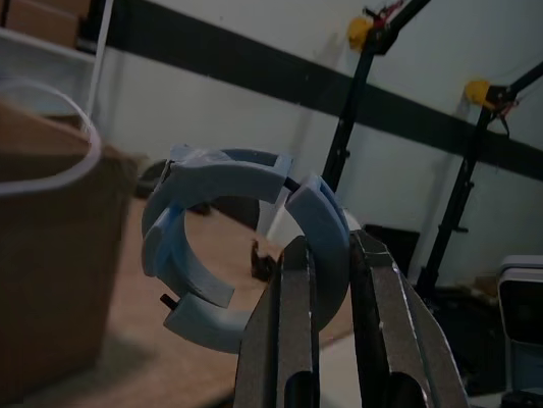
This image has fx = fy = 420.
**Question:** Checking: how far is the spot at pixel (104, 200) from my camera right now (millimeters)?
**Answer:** 269 mm

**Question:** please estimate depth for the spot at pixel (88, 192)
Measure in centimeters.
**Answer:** 25.5 cm

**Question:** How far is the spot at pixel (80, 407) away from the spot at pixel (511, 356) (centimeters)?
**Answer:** 28.0 cm

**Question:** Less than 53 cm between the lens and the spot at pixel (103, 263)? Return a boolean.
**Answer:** true

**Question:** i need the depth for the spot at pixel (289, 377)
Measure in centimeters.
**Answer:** 6.3 cm

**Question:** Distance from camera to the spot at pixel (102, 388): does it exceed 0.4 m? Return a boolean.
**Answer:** false

